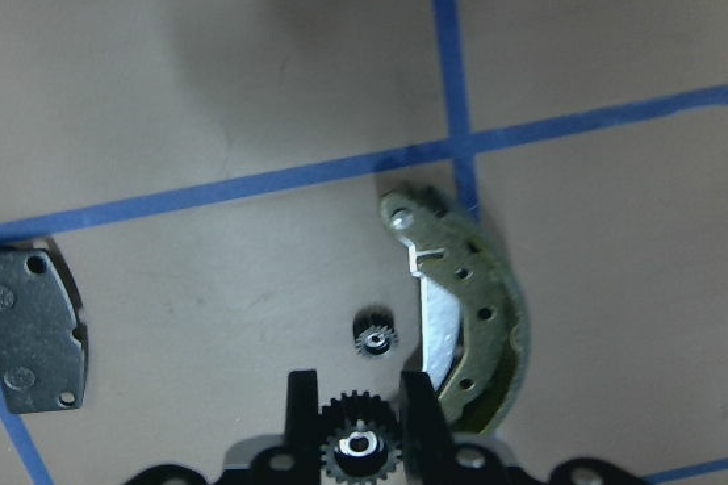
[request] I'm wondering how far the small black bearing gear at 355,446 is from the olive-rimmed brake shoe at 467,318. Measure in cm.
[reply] 14.3 cm.
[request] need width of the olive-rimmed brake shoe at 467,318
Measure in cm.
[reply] 4.6 cm.
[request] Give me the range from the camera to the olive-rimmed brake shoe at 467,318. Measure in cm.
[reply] 28.5 cm.
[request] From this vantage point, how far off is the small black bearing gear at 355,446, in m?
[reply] 0.156 m.
